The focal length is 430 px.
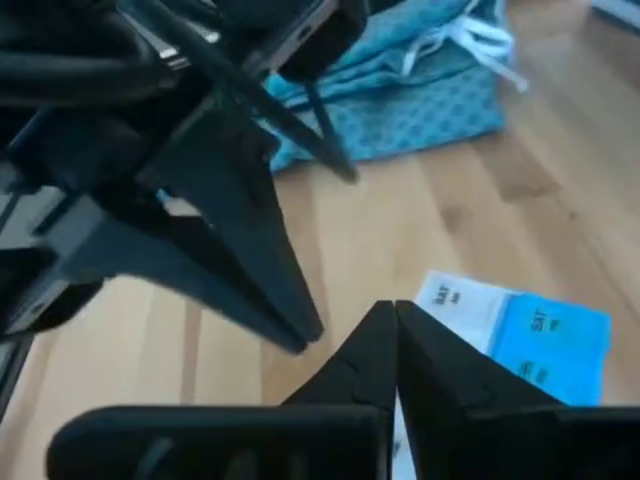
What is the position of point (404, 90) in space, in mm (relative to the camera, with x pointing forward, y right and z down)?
(355, 71, -124)

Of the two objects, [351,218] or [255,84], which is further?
[351,218]

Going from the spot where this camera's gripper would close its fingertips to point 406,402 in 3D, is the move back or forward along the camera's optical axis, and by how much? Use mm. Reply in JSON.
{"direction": "back", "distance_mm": 21}

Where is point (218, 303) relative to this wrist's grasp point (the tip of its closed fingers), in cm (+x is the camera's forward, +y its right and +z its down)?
(2.8, -5.0, 0.0)

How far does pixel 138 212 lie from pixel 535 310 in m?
0.169

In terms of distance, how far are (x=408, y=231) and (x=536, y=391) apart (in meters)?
0.234

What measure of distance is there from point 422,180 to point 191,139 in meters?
0.221

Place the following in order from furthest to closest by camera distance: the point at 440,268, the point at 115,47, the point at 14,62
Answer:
the point at 440,268, the point at 115,47, the point at 14,62

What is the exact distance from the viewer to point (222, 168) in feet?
0.423

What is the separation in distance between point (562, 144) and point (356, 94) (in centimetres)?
16.6

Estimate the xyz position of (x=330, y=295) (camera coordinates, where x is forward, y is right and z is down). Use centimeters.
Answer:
(27.7, 0.7, 3.5)

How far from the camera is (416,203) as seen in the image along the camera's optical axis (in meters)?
0.303

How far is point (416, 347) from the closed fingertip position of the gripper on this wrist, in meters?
0.030

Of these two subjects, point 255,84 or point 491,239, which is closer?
point 255,84

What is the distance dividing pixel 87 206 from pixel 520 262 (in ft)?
0.731

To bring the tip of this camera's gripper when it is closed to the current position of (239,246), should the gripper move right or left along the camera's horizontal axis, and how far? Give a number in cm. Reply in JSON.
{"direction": "left", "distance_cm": 4.3}

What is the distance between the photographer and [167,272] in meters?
0.135

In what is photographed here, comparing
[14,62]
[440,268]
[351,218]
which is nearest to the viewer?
[14,62]

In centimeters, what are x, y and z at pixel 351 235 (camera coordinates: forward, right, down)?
(30.3, 2.3, -0.3)

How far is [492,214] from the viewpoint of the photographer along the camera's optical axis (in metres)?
0.277

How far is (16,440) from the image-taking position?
11.09 inches

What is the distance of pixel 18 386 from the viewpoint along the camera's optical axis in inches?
12.19

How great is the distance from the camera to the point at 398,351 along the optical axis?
78 millimetres

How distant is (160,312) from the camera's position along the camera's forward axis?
31.3 cm

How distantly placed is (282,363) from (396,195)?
0.469 ft

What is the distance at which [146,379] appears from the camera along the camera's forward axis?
280 mm

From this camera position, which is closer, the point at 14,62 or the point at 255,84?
the point at 14,62
